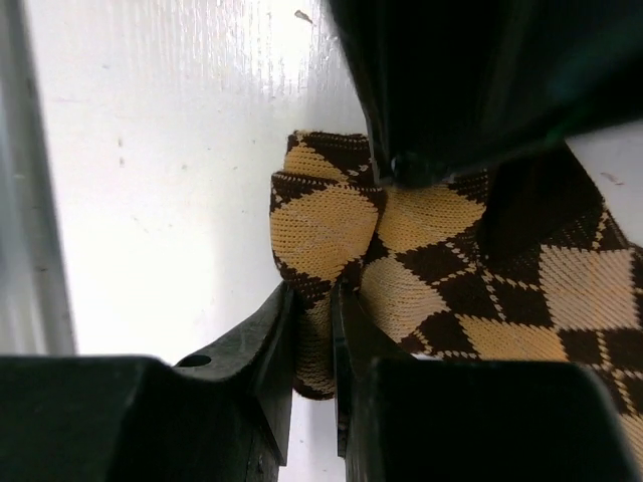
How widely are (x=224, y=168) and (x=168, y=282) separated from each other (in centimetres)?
5.8

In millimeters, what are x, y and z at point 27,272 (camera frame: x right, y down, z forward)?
(-140, 16, 181)

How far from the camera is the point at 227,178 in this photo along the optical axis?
0.16 meters

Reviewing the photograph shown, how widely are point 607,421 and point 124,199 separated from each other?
0.583 ft

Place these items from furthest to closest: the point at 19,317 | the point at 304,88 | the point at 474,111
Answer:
the point at 19,317
the point at 304,88
the point at 474,111

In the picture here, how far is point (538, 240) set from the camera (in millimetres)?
131

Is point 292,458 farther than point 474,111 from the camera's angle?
Yes

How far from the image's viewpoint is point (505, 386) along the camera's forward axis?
0.03 metres

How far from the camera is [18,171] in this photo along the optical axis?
169 millimetres

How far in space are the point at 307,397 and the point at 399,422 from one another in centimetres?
11.1

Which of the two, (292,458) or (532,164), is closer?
(532,164)

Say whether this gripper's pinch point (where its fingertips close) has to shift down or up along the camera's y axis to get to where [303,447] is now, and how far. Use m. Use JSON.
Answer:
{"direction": "down", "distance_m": 0.080}

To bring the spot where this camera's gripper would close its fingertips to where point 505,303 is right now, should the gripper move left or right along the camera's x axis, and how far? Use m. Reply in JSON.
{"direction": "right", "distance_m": 0.068}

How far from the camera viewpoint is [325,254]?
12.6cm

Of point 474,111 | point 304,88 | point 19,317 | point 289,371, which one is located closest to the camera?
point 474,111

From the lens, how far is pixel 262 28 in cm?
14.3

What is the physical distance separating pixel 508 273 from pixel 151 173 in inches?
5.67

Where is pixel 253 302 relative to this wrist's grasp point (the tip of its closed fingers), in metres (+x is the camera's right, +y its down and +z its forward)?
(-0.028, 0.009, 0.022)

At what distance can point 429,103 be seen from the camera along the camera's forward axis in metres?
0.08

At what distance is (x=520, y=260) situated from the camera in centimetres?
13.4

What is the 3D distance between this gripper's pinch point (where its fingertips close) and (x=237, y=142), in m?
0.07

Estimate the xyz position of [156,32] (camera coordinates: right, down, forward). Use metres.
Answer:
(-0.066, -0.078, 0.149)

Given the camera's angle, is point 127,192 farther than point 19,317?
No

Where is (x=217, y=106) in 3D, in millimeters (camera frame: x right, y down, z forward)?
(-43, -51, 152)

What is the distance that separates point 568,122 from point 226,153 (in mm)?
122

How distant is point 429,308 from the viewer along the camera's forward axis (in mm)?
143

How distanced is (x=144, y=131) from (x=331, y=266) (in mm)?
97
